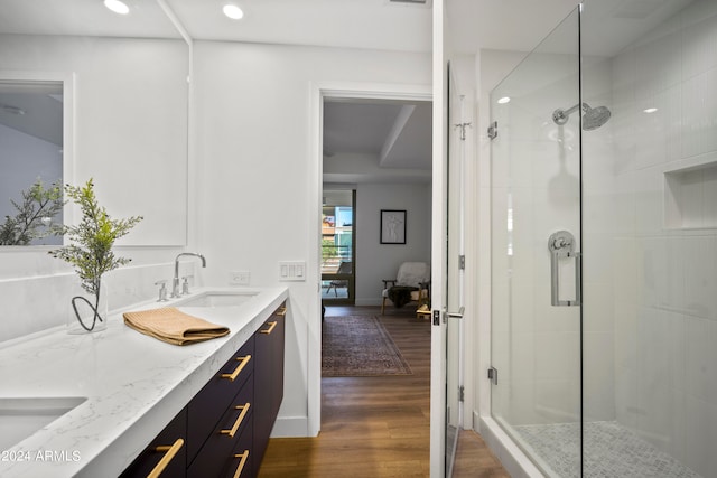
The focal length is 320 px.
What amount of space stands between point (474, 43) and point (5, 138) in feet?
7.39

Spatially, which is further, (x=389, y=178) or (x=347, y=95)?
(x=389, y=178)

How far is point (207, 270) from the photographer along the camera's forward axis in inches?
79.0

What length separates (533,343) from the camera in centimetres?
189

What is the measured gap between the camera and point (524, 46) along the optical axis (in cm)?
204

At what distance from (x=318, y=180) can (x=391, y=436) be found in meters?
1.64

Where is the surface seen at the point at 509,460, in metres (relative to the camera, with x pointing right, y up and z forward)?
(0.79, -1.17, 1.71)

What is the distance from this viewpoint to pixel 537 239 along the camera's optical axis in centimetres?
187

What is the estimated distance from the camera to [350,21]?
182 centimetres

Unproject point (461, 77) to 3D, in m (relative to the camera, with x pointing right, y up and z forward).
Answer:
(0.67, 1.06, 2.12)

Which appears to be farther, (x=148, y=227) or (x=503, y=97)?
(x=503, y=97)

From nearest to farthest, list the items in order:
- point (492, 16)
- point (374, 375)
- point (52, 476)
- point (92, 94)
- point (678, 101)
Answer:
point (52, 476) < point (92, 94) < point (678, 101) < point (492, 16) < point (374, 375)

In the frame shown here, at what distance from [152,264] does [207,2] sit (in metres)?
1.39

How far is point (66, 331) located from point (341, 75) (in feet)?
6.14

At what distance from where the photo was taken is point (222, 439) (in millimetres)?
929

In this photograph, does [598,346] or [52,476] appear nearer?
[52,476]

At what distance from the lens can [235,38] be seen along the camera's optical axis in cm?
199

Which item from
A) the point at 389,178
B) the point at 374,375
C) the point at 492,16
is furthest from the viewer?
the point at 389,178

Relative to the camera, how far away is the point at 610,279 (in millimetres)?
1786

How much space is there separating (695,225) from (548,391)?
1077mm

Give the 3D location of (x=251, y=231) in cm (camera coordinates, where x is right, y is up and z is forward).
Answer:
(-67, 5, 202)

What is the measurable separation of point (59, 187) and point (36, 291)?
0.34 meters

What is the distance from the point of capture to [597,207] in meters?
1.79
